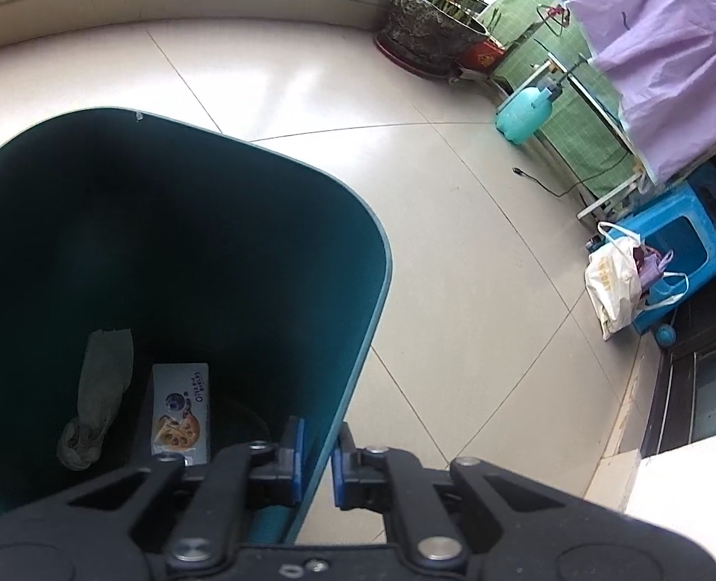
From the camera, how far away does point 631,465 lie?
568mm

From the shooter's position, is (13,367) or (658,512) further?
(658,512)

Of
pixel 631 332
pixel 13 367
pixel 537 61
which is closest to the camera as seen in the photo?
pixel 13 367

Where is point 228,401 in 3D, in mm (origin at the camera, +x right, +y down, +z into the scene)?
(-108, 92, 327)

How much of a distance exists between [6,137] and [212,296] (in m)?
0.475

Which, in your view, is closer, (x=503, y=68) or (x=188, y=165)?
(x=188, y=165)

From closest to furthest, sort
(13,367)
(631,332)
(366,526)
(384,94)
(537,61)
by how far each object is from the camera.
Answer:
(13,367), (366,526), (384,94), (631,332), (537,61)

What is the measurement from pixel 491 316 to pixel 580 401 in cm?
27.7

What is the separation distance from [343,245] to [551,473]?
60.7 centimetres

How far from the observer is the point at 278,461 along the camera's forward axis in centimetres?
9.0

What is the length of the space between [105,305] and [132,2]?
746mm

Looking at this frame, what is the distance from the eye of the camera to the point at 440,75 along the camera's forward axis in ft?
3.721

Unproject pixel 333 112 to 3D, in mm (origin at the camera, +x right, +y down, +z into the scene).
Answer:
(-41, -347, 756)

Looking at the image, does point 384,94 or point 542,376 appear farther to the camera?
point 384,94

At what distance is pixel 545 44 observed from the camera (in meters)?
1.152

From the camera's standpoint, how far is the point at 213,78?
64.5 cm

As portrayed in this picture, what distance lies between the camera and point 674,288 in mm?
899

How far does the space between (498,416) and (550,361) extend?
0.211 metres

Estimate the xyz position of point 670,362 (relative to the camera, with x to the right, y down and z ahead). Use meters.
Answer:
(0.951, 0.185, 0.978)

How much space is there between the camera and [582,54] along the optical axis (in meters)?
1.109

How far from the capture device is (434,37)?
979 mm

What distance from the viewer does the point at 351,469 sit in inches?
3.49

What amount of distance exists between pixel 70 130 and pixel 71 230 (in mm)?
62
